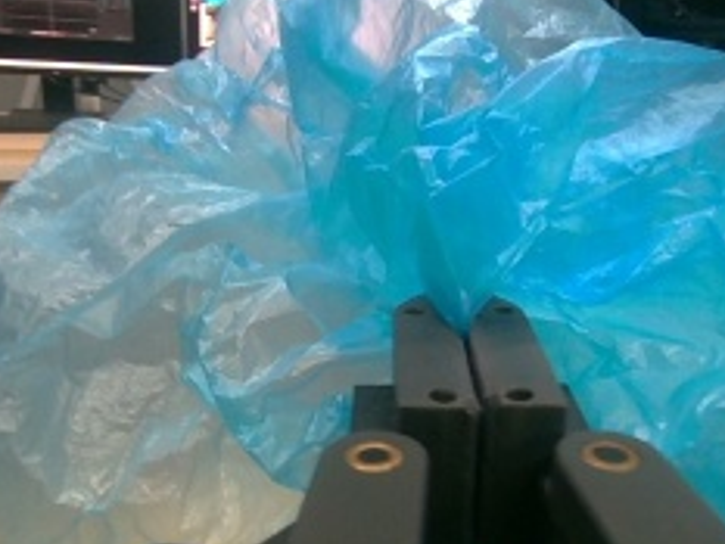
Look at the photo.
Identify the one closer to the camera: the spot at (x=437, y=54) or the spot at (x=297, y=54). the spot at (x=437, y=54)
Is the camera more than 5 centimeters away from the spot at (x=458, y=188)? yes
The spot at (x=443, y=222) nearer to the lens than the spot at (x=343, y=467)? no
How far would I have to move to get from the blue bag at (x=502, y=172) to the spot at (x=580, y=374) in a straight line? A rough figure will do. 4 centimeters
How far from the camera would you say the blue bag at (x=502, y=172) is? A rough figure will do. 12 centimeters
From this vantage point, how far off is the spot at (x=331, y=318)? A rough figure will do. 14 centimeters
